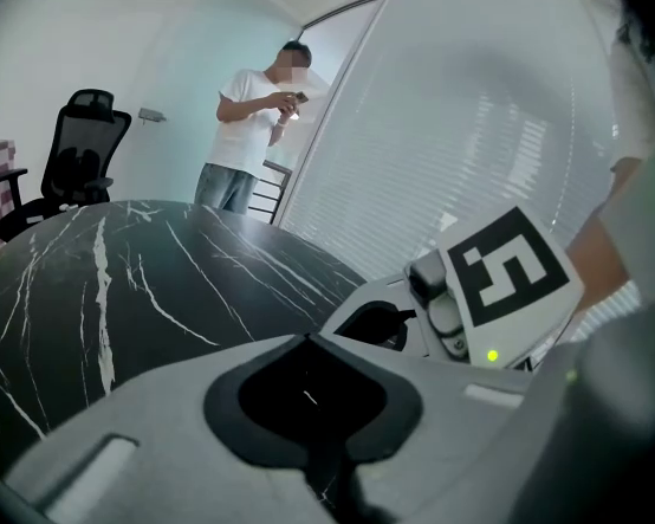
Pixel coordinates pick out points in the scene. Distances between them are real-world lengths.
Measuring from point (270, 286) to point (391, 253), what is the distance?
42.9 centimetres

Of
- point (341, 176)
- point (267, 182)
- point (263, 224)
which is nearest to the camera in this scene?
point (263, 224)

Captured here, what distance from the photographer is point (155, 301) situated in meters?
0.165

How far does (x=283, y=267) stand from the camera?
401 mm

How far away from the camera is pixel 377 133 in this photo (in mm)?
596

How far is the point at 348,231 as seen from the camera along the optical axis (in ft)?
2.259

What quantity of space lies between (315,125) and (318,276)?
2.583 ft

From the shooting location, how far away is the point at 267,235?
525 mm

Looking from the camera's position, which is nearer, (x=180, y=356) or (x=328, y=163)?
(x=180, y=356)

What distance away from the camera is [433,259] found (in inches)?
4.42

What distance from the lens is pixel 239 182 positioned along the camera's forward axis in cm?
96.7

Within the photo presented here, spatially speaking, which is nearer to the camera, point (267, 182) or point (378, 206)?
point (378, 206)

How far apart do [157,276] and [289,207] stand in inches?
29.51

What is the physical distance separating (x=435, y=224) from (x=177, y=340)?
64.4 centimetres

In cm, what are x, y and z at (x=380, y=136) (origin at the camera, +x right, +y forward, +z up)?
(21.2, 59.2, 47.5)

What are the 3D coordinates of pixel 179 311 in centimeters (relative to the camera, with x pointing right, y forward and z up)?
(-18.1, 17.6, -6.5)

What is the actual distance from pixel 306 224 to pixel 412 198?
1.505 feet

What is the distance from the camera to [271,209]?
2328 millimetres

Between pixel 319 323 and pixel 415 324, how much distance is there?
0.647 ft

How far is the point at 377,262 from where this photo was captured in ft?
2.034

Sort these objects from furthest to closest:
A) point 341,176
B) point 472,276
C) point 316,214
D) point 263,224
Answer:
point 316,214 → point 341,176 → point 263,224 → point 472,276

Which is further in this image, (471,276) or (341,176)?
(341,176)

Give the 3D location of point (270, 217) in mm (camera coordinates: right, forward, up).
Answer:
(-789, 2352, 623)
